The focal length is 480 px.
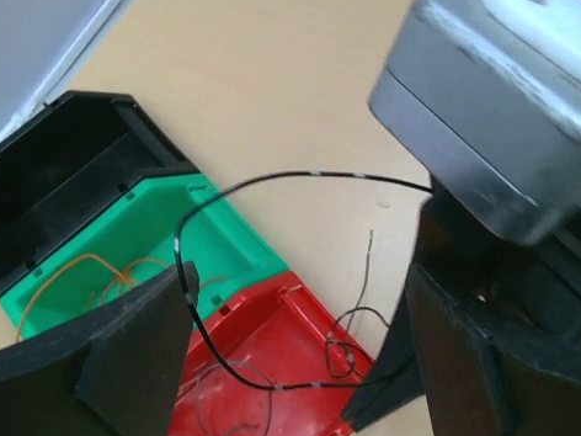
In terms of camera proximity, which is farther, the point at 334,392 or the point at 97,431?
the point at 334,392

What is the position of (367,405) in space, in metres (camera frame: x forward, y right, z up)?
(0.186, 0.030, -0.073)

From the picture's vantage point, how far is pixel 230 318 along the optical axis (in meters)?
0.340

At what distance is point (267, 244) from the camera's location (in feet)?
1.298

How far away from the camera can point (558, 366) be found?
0.224ft

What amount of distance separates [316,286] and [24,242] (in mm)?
278

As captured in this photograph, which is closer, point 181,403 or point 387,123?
point 387,123

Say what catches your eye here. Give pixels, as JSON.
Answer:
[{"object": "loose cable", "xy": [293, 174]}]

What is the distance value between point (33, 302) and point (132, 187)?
0.360ft

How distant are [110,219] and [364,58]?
0.289 metres

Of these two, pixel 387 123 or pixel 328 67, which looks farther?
pixel 328 67

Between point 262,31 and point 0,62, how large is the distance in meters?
0.263

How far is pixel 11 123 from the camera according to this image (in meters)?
0.528

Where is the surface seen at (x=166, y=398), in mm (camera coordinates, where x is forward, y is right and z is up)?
(120, -30, -44)

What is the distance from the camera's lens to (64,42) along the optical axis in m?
0.545

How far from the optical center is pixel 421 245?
14.4 cm

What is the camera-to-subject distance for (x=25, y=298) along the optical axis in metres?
0.367

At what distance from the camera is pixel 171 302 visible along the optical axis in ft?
0.407
